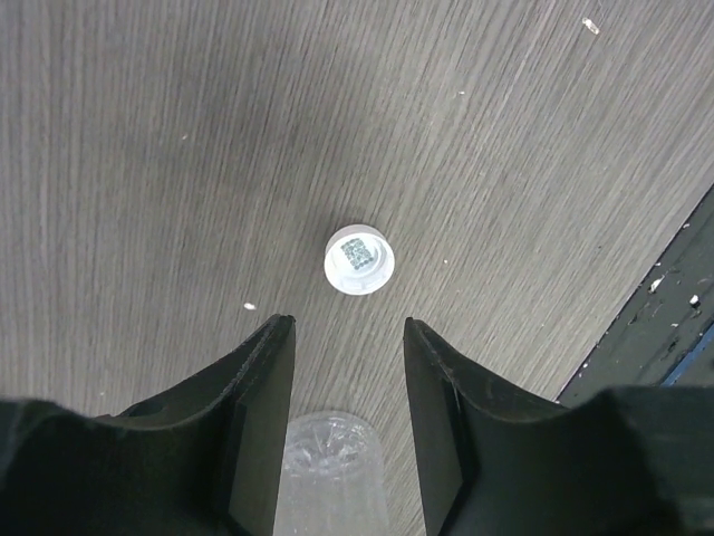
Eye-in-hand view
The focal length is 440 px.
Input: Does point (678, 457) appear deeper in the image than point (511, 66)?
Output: no
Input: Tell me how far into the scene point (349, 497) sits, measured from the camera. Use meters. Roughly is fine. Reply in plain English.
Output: It's 0.29 metres away.
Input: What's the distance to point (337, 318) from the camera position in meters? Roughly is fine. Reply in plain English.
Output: I'd say 0.22 metres.
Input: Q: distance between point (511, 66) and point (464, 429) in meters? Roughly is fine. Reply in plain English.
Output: Best guess: 0.15 metres.
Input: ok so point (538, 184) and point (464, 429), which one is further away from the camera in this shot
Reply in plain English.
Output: Point (538, 184), I'd say.
